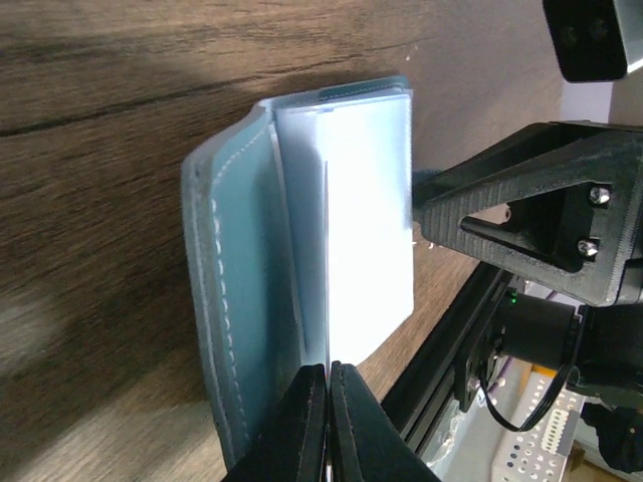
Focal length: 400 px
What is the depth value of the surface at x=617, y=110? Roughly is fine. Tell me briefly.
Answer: The depth of the surface at x=617, y=110 is 18 cm.
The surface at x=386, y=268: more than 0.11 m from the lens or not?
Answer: Yes
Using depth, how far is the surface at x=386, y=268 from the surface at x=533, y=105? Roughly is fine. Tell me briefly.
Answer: Measured in 3D, the distance from the surface at x=386, y=268 to the surface at x=533, y=105 is 32 cm.
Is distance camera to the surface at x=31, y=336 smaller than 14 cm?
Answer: Yes
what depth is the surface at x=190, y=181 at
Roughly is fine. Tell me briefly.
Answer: Looking through the camera, the surface at x=190, y=181 is about 8 cm away.
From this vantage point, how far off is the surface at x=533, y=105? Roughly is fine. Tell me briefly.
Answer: The surface at x=533, y=105 is at a depth of 38 cm.
